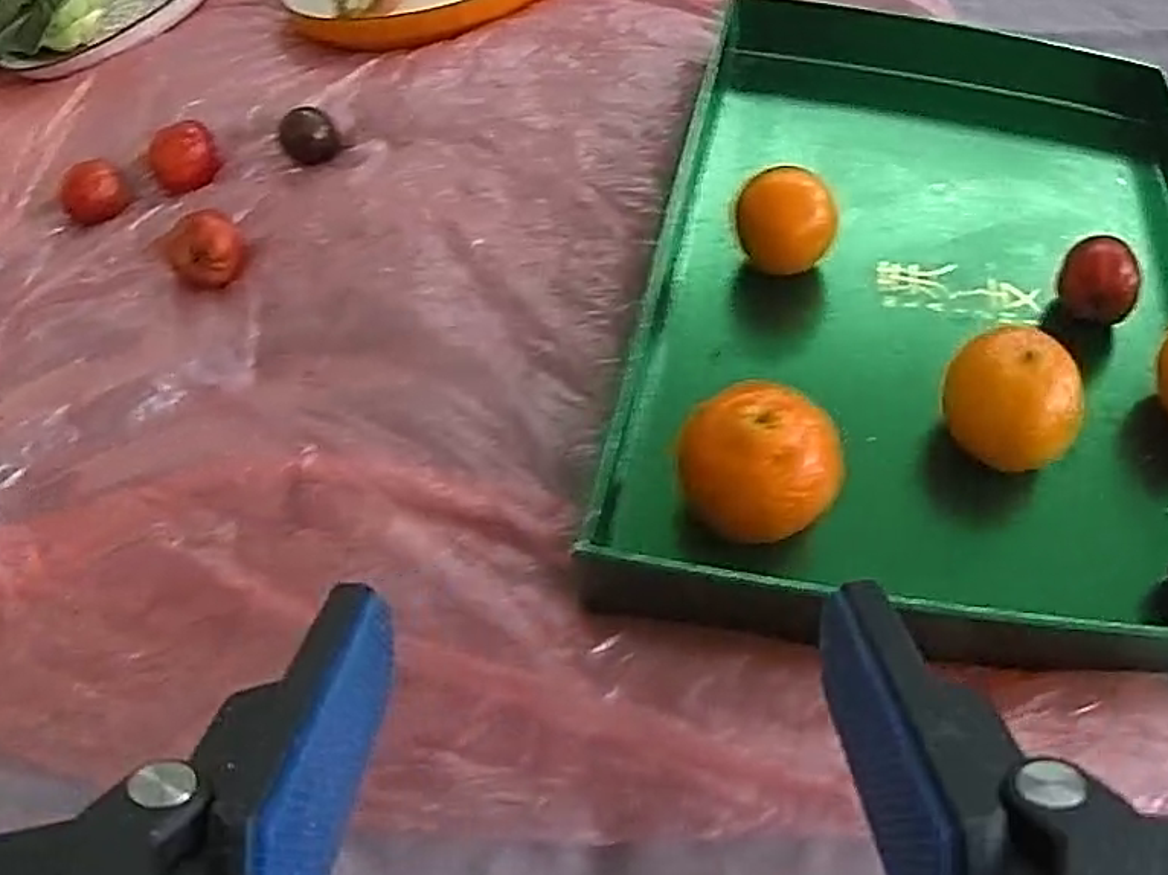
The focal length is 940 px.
Which side of the red fruit at (1103,275), left or right as the camera sees it, would you poke so that it slides closer to the orange at (755,453)? right
If the red fruit at (1103,275) were spun around to face directly away from the orange at (755,453), which side of the picture would it be facing, left or right? right
